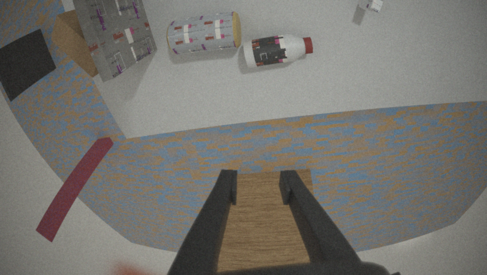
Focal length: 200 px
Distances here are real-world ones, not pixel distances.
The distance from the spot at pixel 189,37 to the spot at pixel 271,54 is 13.9 cm.
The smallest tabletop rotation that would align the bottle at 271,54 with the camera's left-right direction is 14°.
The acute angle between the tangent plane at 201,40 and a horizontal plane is 14°.
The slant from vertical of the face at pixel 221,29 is 77°.
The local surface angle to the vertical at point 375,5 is 89°.
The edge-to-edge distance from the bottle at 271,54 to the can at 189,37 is 0.5 cm.
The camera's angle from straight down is 40°.
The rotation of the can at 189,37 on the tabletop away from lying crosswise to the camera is 5°.
